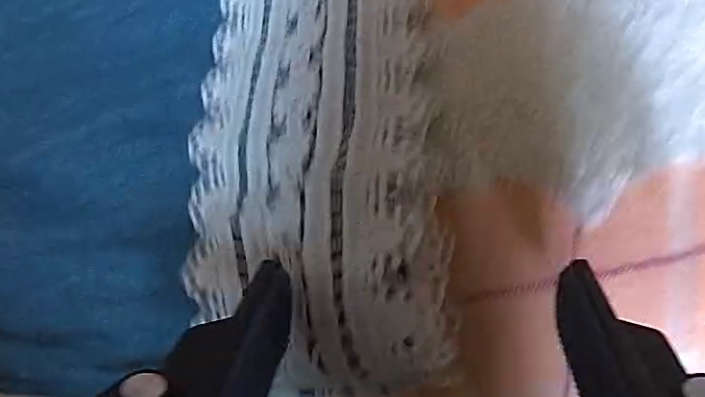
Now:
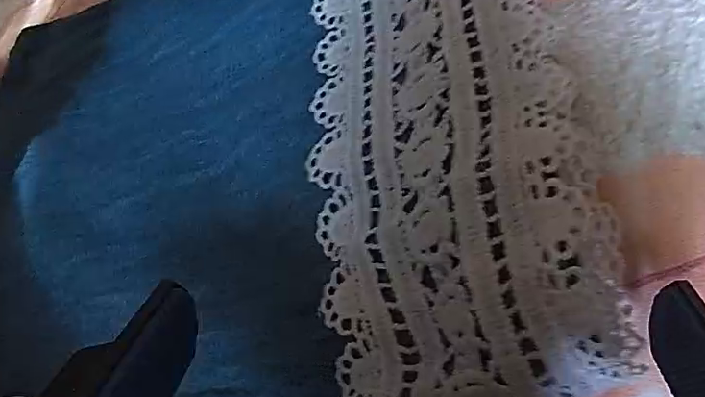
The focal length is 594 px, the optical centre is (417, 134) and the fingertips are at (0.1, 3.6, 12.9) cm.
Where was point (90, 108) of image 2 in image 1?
[9, 54]
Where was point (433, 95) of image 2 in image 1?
[306, 98]
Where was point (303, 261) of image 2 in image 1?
[173, 229]
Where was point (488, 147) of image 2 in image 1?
[344, 155]
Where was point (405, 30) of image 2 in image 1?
[295, 31]
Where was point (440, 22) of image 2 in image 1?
[325, 31]
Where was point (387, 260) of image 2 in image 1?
[246, 242]
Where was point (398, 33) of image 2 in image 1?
[288, 32]
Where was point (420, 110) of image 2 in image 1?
[293, 109]
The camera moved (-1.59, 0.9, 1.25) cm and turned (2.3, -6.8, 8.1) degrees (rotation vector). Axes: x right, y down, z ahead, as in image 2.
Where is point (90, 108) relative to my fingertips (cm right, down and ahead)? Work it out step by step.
In image 1: (9, 54)
Lens distortion: large, but it has little effect on this depth
Without the rotation = (9, 54) rotated by (-2.3, 6.8, -8.1) degrees = (101, 132)
Shift in y = 132 − 108 = 24 px
Pixels from centre = 132 − 134 = -2 px
Depth = (focal length × move down − pixels from centre × move ahead) / shift = (594 × 0.9 − (-2) × 1.25) / 24 = (534.6 − (-2.5)) / 24 = 537.1 / 24 = 22.4 cm
Right of the camera ≈ -13.8 cm
Down from the camera ≈ -1.1 cm
Offset = (right, down, depth) − fingertips = (-13.8, -1.1, 22.4) − (0.1, 3.6, 12.9) = (-13.9, -4.7, 9.5) cm
Is that point where the fingertips would close? no
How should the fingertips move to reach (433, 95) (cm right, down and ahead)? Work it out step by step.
In image 1: (306, 98)
Lens distortion: small
Without the rotation = (306, 98) rotated by (-2.3, 6.8, -8.1) degrees = (375, 133)
Shift in x = 375 − 433 = -58 px
Pixels from centre = 375 − 417 = -42 px
Depth = (focal length × move right − pixels from centre × move ahead) / shift = (594 × (-1.59) − (-42) × 1.25) / (-58) = (-944.46 − (-52.5)) / (-58) = -891.96 / (-58) = 15.4 cm
Right of the camera = (x − centre x) × depth / focal length = (433 − 417) × 15.4 / 594 = 0.4 cm
Down from the camera = (y − centre y) × depth / focal length = (95 − 134) × 15.4 / 594 = -1.0 cm
Offset = (right, down, depth) − fingertips = (0.4, -1.0, 15.4) − (0.1, 3.6, 12.9) = (0.3, -4.6, 2.5) cm
Is that point where the fingertips would close? no
